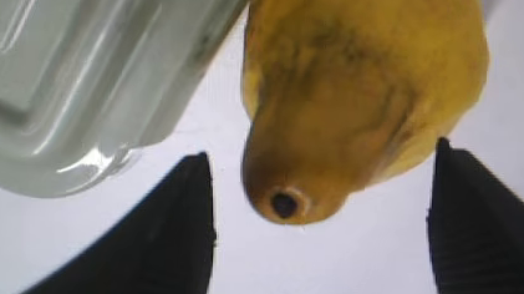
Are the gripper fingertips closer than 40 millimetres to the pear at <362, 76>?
yes
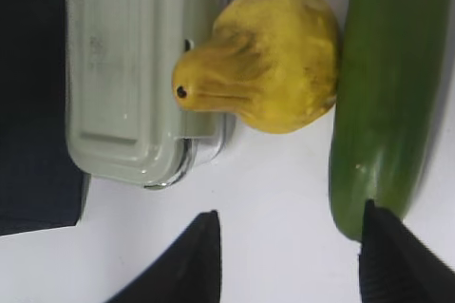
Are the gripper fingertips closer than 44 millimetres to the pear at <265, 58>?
no
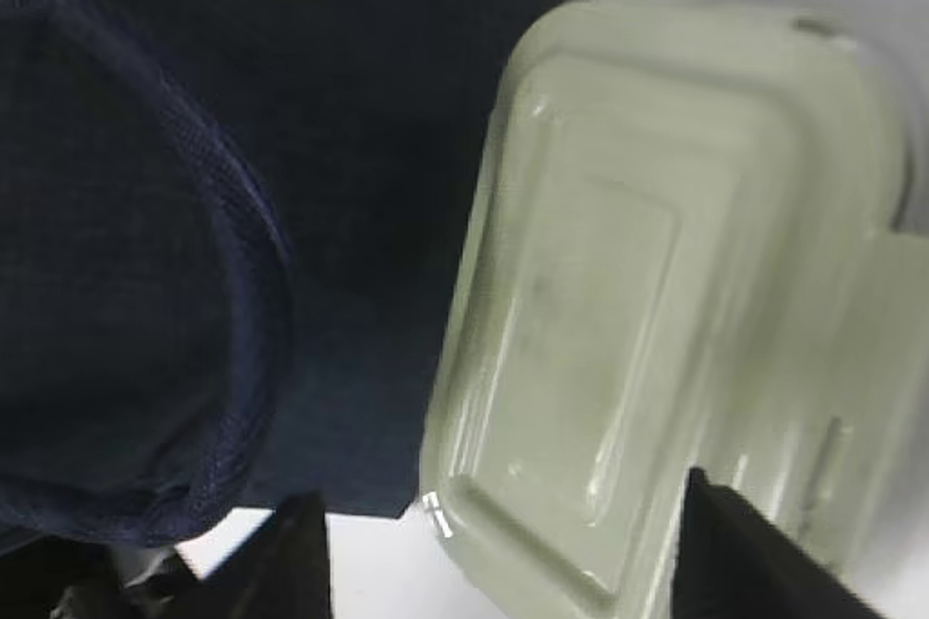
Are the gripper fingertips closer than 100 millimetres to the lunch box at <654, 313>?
yes
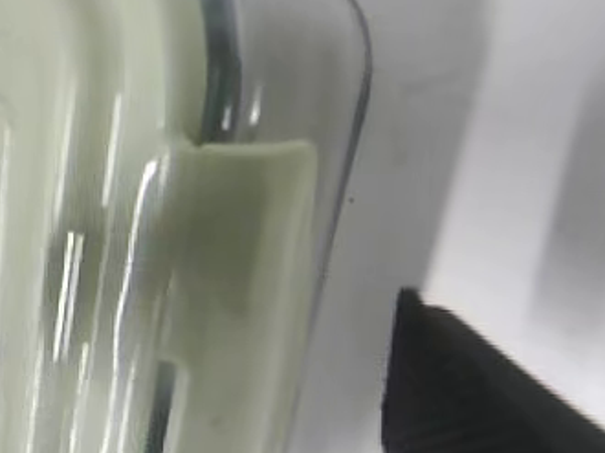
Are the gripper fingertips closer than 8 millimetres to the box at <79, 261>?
no
